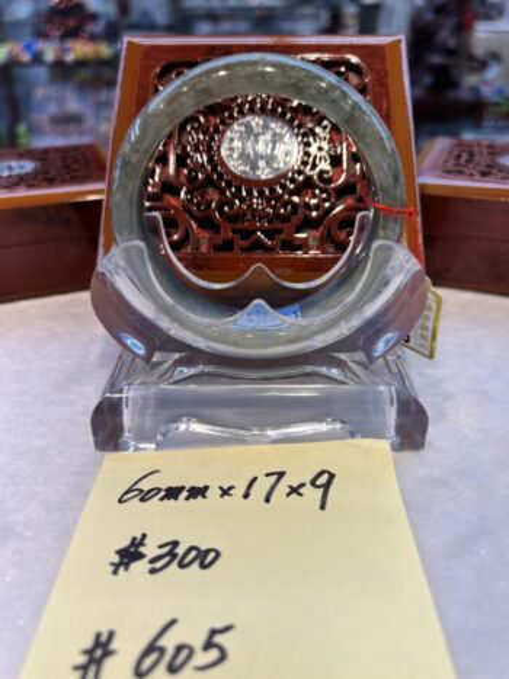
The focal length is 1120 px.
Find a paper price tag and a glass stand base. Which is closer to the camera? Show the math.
Paper price tag: at (426, 327), depth: about 30.2 cm
Glass stand base: at (258, 402), depth: about 27.3 cm
Compare the depths: 27.3 < 30.2
Answer: glass stand base
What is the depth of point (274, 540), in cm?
24.5
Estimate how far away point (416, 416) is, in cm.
27.3
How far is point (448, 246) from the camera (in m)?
0.353
